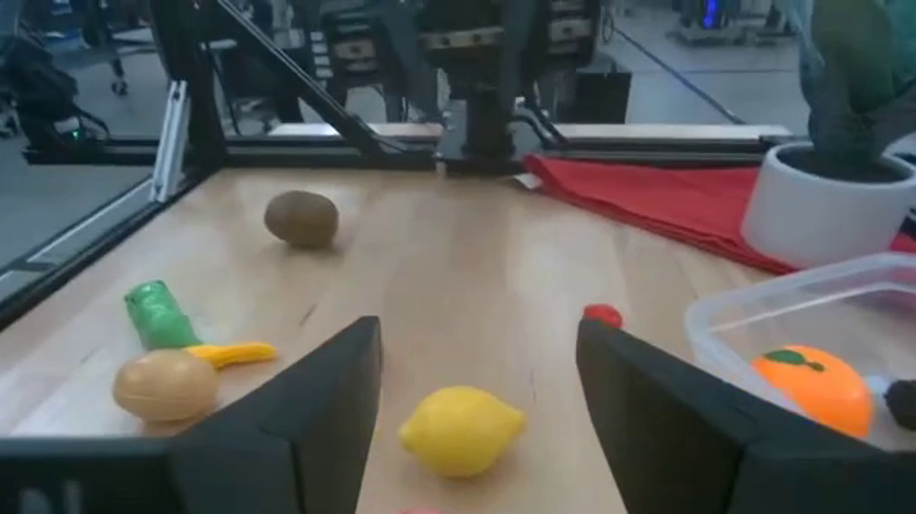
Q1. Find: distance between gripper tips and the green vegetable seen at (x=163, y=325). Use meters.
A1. 0.292 m.

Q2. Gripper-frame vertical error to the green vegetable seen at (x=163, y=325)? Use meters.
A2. Down 0.096 m.

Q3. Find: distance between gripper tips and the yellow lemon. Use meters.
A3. 0.137 m.

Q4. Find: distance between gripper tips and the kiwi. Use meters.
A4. 0.353 m.

